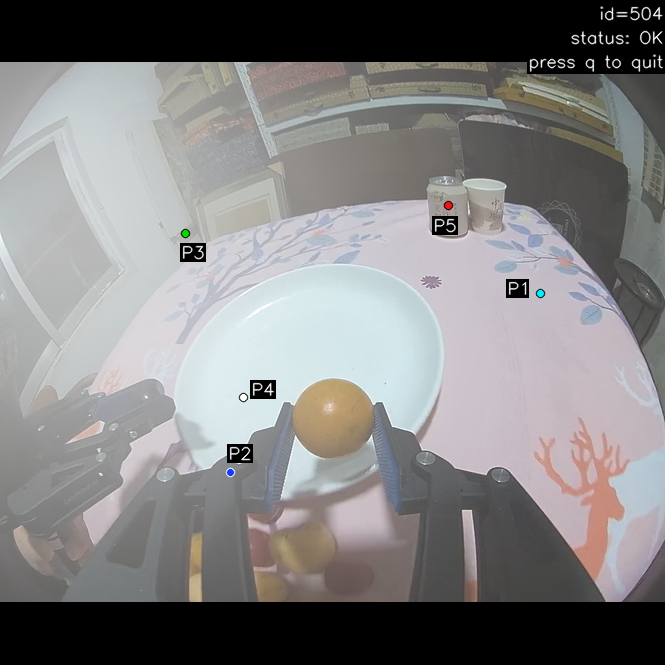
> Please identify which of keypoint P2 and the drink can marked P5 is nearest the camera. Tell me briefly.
Closer: keypoint P2
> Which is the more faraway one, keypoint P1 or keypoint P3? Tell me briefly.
Farther: keypoint P3
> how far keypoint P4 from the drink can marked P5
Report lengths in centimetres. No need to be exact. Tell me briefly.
It's about 37 centimetres.
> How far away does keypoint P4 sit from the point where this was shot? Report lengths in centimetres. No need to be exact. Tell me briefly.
That's 23 centimetres.
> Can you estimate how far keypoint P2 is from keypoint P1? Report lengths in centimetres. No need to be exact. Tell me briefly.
roughly 33 centimetres
